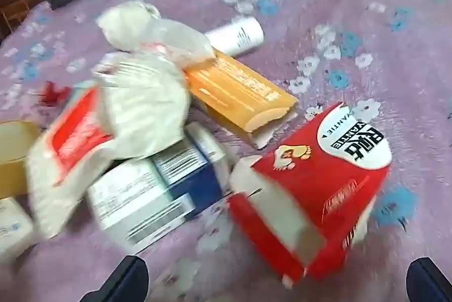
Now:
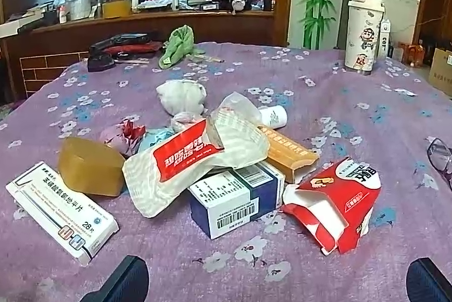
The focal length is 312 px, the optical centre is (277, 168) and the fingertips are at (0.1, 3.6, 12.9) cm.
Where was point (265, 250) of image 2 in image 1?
[196, 280]
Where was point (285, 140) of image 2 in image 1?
[248, 75]
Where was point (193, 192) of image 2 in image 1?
[92, 199]
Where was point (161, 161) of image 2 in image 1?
[57, 151]
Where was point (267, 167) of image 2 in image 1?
[202, 139]
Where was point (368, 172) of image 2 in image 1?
[368, 140]
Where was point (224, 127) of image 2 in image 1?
[130, 88]
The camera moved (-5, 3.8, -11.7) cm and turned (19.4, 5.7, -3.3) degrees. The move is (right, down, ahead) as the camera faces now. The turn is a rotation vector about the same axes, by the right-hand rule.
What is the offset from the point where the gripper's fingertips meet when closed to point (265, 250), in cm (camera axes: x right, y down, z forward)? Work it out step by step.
In image 1: (196, 280)
Lens distortion: large, but it has little effect on this depth
Without the rotation = (196, 280) rotated by (-19.4, -5.7, 3.3) degrees = (128, 422)
Parallax in y = 422 - 250 = 172 px
Pixels from centre = 422 - 168 = 254 px
Depth = (focal length * move down - pixels from centre * move ahead) / parallax = (312 * 3.8 - 254 * (-11.7)) / 172 = (1185.6 - (-2971.8)) / 172 = 4157.4 / 172 = 24.2 cm
Right of the camera ~ -1.0 cm
Down from the camera ~ 6.5 cm
Offset = (right, down, depth) - fingertips = (-1.0, 6.5, 24.2) - (0.1, 3.6, 12.9) = (-1.1, 2.9, 11.3) cm
Would the fingertips close on that exact spot? no
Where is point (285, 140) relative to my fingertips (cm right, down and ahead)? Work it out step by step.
In image 1: (248, 75)
Lens distortion: small
Without the rotation = (248, 75) rotated by (-19.4, -5.7, 3.3) degrees = (220, 180)
Parallax in x = 220 - 285 = -65 px
Pixels from centre = 220 - 277 = -57 px
Depth = (focal length * move right - pixels from centre * move ahead) / parallax = (312 * (-5) - (-57) * (-11.7)) / (-65) = (-1560 - 666.9) / (-65) = -2226.9 / (-65) = 34.3 cm
Right of the camera = (x - centre x) * depth / focal length = (285 - 277) * 34.3 / 312 = 0.9 cm
Down from the camera = (y - centre y) * depth / focal length = (140 - 168) * 34.3 / 312 = -3.1 cm
Offset = (right, down, depth) - fingertips = (0.9, -3.1, 34.3) - (0.1, 3.6, 12.9) = (0.8, -6.7, 21.4) cm
Would the fingertips close on that exact spot? no
